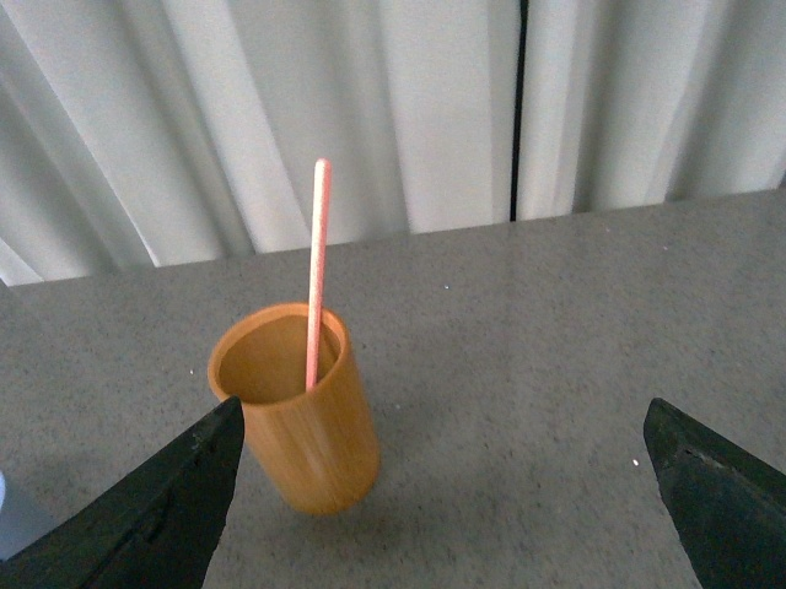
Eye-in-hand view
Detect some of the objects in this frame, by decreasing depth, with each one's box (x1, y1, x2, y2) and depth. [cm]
white curtain: [0, 0, 786, 285], 47.8 cm
orange cup: [208, 303, 379, 514], 27.4 cm
pink straw: [306, 158, 332, 390], 26.9 cm

